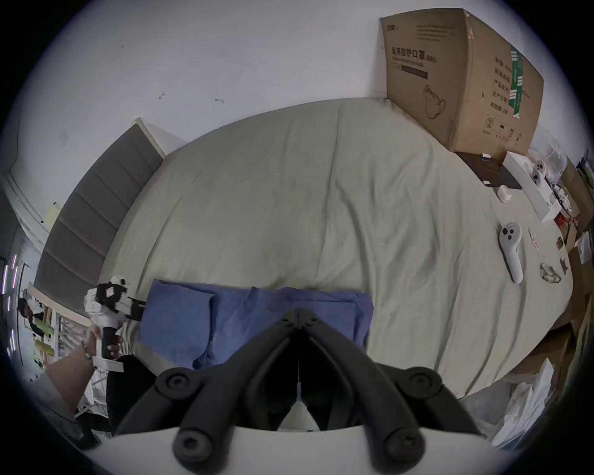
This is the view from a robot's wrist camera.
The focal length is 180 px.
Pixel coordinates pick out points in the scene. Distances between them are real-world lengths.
straight-line distance point (267, 100) to point (386, 259) ... 97 cm.
point (386, 259) vs point (403, 133) nearer camera ... Point (386, 259).
point (270, 337) distance from lens ... 8 cm.
point (403, 133) distance from point (225, 297) ... 67 cm.
point (225, 297) depth (from camera) ... 28 cm.
more distant of point (244, 185) / point (267, 100) ... Point (267, 100).
point (244, 185) ↔ point (250, 265) distance ... 24 cm.
